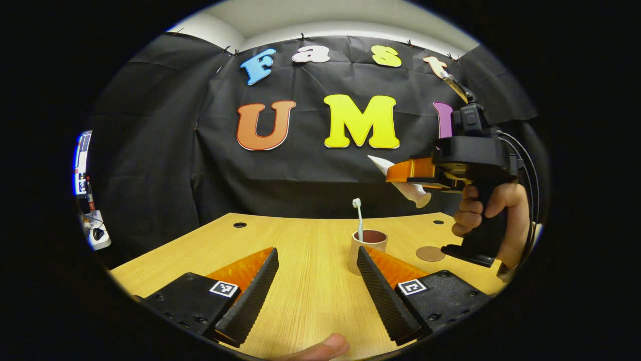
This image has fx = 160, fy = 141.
depth at the wooden desktop seen at <310, 250> (cm):
37.4
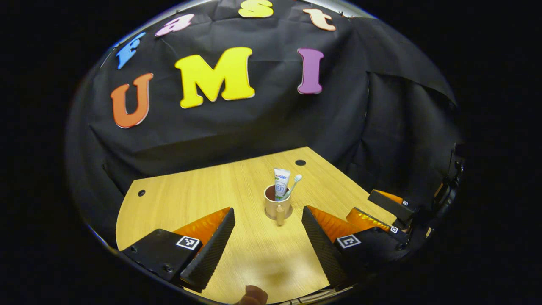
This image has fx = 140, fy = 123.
depth at the wooden table seen at <190, 195> (cm):
44.0
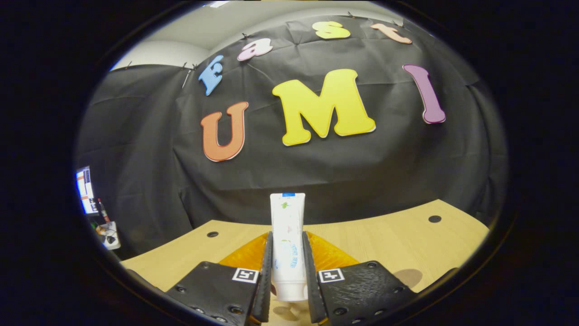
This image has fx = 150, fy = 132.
depth at the toothpaste seen at <287, 244> (cm):
10.3
